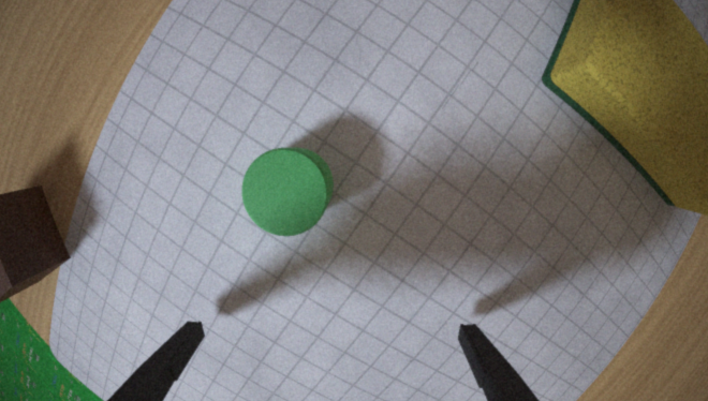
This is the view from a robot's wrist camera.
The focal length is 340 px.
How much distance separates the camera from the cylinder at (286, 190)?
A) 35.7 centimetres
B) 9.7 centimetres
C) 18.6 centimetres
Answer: B) 9.7 centimetres
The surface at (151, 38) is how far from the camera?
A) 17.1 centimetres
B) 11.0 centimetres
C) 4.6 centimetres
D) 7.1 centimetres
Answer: B) 11.0 centimetres
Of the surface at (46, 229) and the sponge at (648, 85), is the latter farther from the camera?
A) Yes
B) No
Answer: B) No
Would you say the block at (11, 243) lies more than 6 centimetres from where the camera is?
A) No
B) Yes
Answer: B) Yes
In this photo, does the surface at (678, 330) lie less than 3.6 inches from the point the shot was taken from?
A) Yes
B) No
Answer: B) No
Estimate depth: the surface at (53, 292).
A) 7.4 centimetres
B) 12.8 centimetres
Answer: B) 12.8 centimetres
